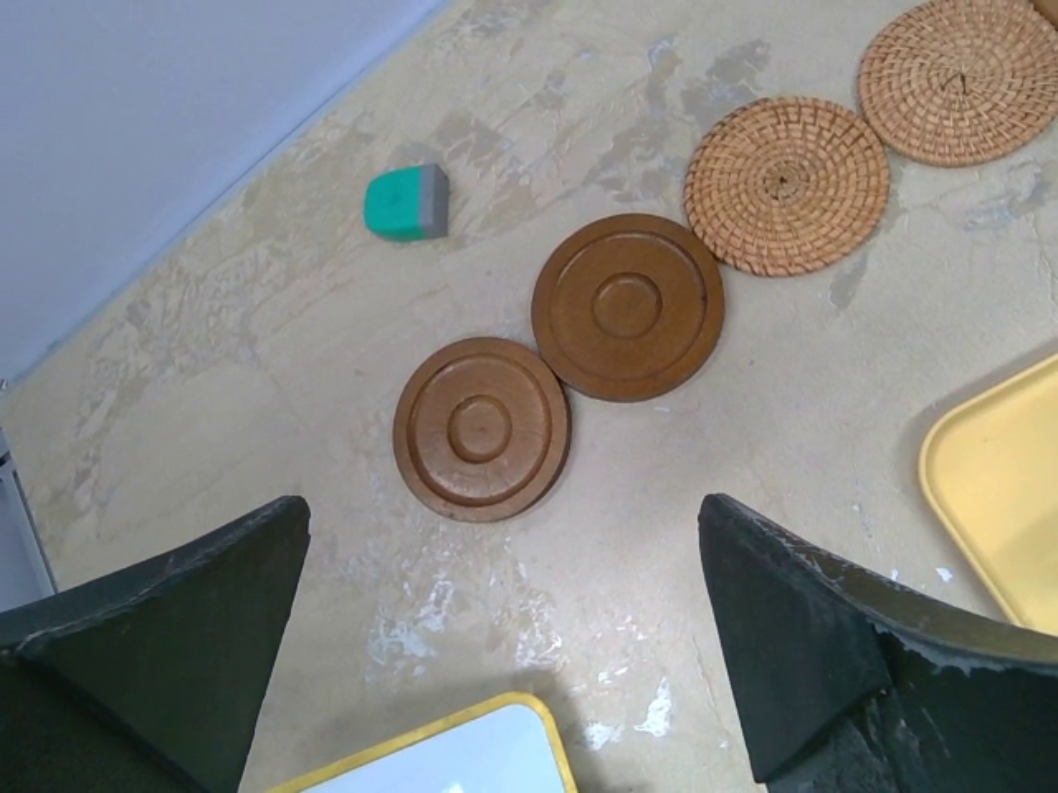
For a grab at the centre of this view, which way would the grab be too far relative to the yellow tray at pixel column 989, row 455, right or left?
Left.
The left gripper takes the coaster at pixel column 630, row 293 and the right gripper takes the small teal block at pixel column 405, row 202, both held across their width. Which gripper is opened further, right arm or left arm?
Left arm.
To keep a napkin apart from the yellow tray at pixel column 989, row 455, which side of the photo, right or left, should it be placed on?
Left.
